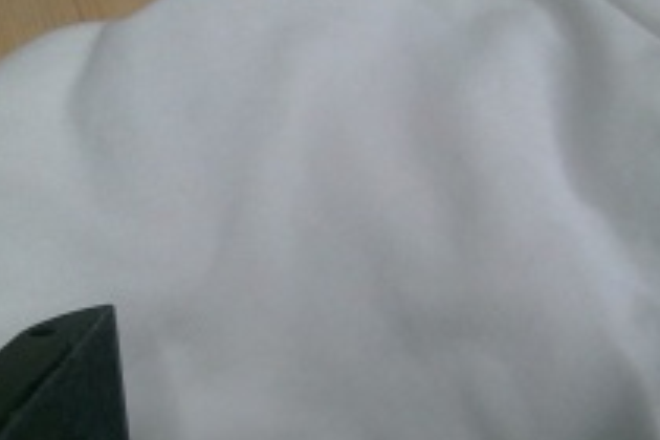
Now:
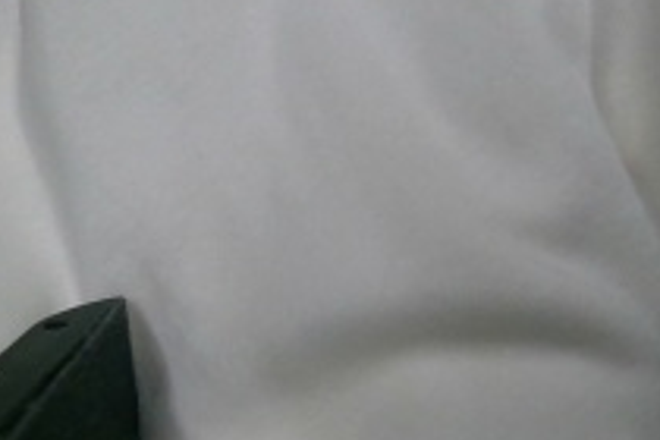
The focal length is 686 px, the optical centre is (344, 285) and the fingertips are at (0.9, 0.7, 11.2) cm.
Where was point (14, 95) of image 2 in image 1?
[77, 108]
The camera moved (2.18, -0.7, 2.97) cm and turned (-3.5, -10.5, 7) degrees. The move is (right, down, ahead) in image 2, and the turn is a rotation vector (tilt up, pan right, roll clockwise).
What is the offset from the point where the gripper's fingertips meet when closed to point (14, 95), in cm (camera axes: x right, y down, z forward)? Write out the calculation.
In image 1: (77, 108)
Lens distortion: small
Corrected for the turn = (77, 108) rotated by (3.5, 10.5, -7) degrees = (189, 99)
Parallax in x = 189 - 14 = 175 px
Pixels from centre = 189 - 344 = -155 px
Depth = (focal length * move right - pixels from centre * move ahead) / parallax = (686 * 2.18 - (-155) * 2.97) / 175 = (1495.48 - (-460.35)) / 175 = 1955.83 / 175 = 11.2 cm
Right of the camera = (x - centre x) * depth / focal length = (14 - 344) * 11.2 / 686 = -5.4 cm
Down from the camera = (y - centre y) * depth / focal length = (95 - 285) * 11.2 / 686 = -3.1 cm
From the fingertips = (right, down, depth) - fingertips = (-5.4, -3.1, 11.2) - (0.9, 0.7, 11.2) = (-6.3, -3.8, 0.0) cm
Between the fingers? no
